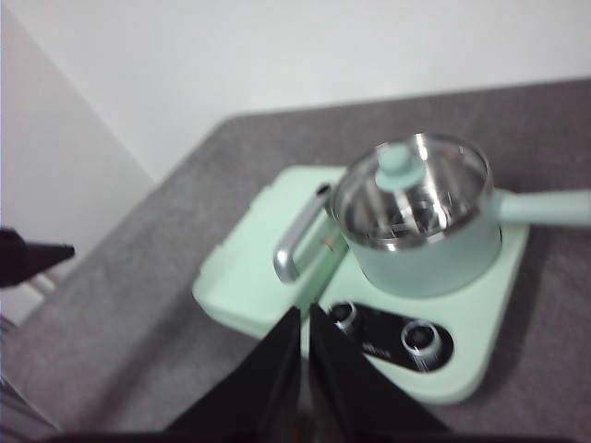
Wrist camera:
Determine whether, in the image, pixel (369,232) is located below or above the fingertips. above
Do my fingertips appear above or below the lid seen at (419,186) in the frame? below
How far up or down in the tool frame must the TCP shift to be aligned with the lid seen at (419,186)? down: 0.047 m
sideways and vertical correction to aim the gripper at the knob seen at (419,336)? right: 0.105 m and down: 0.162 m
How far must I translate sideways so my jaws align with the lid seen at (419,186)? right: 0.116 m
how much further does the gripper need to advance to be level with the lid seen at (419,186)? 0.293 m
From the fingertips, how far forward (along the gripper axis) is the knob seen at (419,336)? 0.208 m
